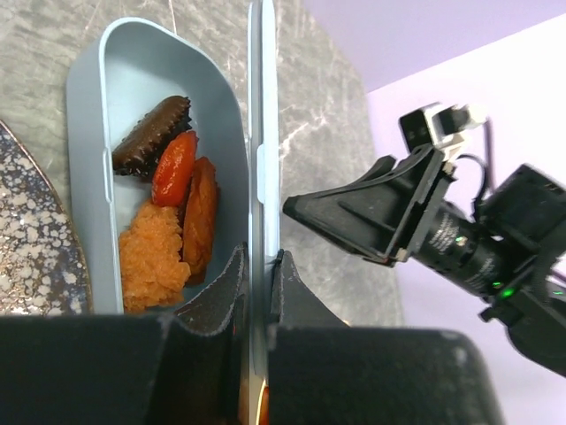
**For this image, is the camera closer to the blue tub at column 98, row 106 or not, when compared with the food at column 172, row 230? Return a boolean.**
true

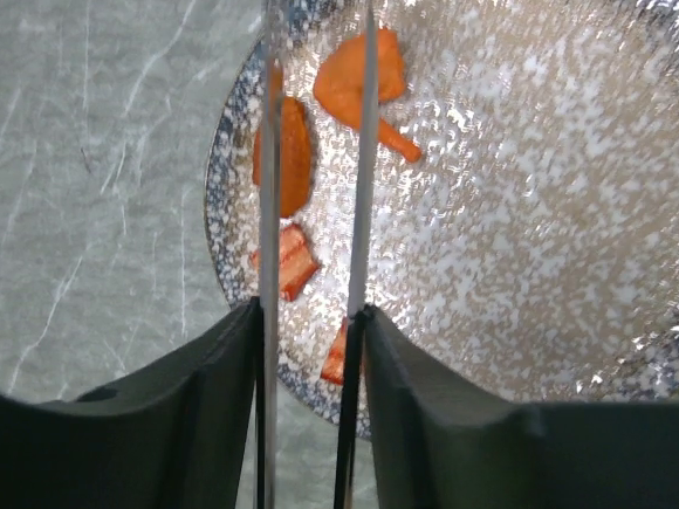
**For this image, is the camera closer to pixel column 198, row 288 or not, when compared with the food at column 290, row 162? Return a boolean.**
false

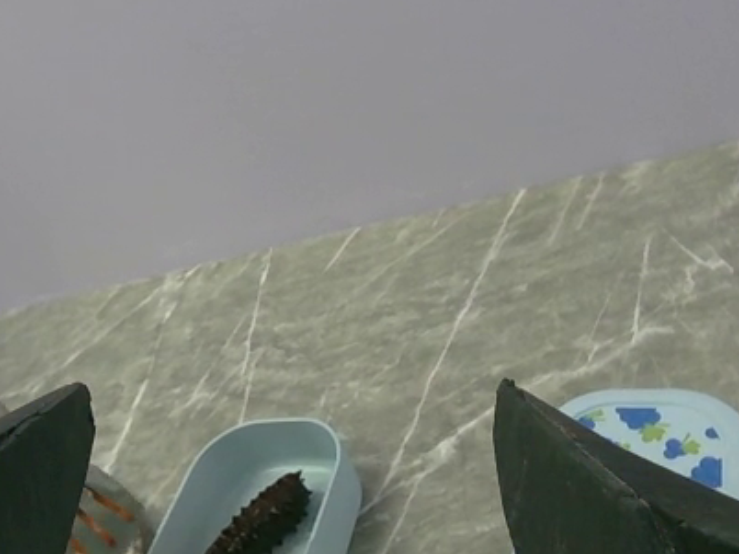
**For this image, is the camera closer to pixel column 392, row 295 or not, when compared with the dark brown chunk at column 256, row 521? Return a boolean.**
false

